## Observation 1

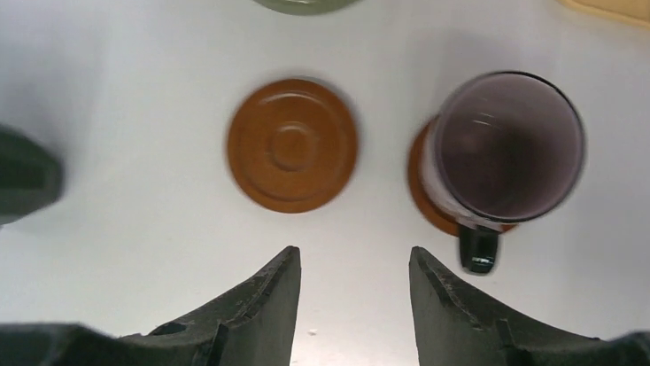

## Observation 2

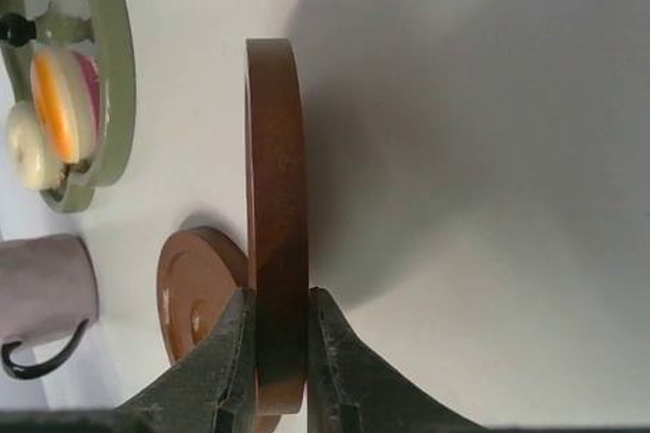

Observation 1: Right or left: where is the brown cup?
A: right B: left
A
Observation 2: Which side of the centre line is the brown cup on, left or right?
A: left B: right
A
